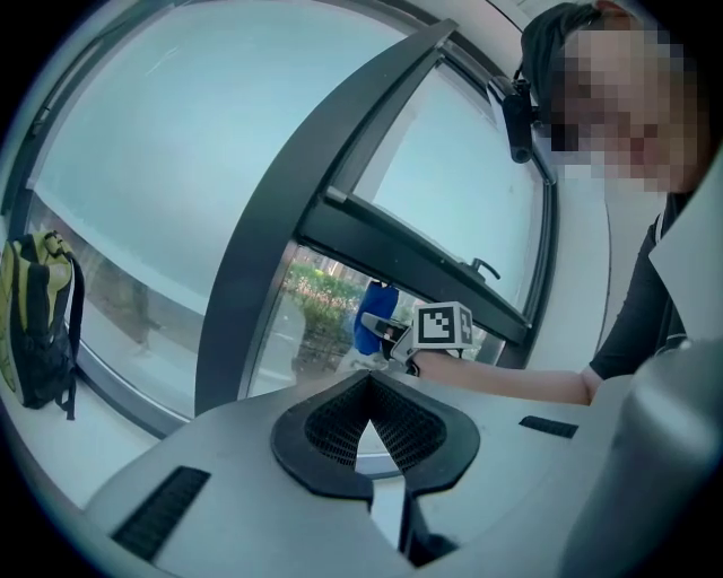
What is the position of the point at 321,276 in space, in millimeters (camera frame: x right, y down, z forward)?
(-99, -27, 378)

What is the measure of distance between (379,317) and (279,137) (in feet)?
1.41

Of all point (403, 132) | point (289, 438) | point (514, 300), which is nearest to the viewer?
point (289, 438)

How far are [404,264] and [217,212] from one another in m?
0.39

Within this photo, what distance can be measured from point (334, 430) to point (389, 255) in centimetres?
28.1

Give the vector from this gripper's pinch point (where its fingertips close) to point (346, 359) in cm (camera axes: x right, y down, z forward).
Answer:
(-6.0, 14.3, 33.4)

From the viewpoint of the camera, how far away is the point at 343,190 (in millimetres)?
252

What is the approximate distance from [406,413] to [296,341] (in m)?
0.38

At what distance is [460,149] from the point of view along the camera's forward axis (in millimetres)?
399

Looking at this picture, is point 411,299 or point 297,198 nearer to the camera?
point 297,198

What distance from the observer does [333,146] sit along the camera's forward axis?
212 mm

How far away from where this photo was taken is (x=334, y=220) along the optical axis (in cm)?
27.4

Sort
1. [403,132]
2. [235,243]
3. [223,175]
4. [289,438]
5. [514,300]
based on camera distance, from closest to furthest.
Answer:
[289,438] → [235,243] → [223,175] → [403,132] → [514,300]

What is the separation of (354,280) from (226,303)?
267mm

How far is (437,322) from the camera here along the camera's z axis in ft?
0.73

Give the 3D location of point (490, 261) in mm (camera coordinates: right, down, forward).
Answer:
(403, -85, 474)

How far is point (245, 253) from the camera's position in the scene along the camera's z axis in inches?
7.78

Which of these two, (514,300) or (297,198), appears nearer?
(297,198)

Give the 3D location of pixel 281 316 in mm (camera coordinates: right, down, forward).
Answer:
(-188, 65, 361)

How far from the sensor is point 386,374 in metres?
0.10

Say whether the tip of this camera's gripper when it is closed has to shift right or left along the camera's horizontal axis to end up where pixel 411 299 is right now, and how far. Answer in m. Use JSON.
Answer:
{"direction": "right", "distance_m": 0.118}

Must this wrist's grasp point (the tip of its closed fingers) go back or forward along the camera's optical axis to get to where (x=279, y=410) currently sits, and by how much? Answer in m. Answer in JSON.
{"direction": "back", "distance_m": 0.051}

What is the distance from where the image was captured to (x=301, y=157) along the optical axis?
0.20 m

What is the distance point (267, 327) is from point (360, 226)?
0.947 feet

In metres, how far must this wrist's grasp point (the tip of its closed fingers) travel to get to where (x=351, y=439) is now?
0.05

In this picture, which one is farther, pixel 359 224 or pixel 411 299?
pixel 411 299

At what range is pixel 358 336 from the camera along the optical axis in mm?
335
